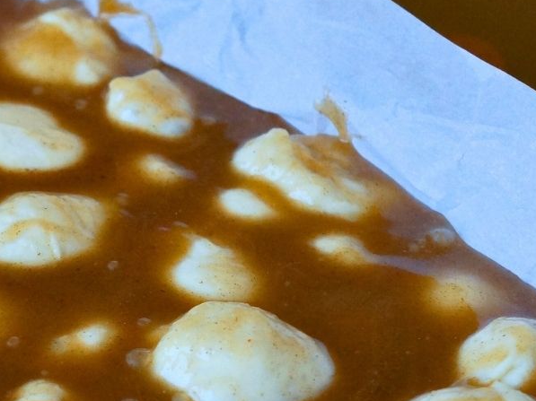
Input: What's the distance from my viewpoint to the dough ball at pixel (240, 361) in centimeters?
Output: ~64.7 centimeters
